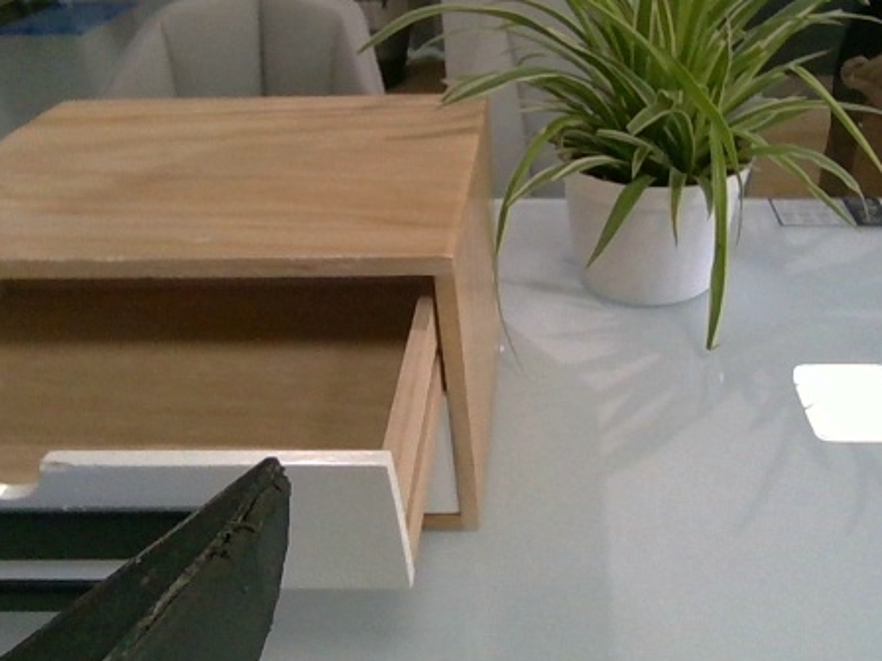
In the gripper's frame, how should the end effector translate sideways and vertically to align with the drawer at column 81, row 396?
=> Left by 279 mm and down by 195 mm
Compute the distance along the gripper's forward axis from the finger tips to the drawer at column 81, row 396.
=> About 291 mm
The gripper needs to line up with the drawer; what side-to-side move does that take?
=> Left by 279 mm
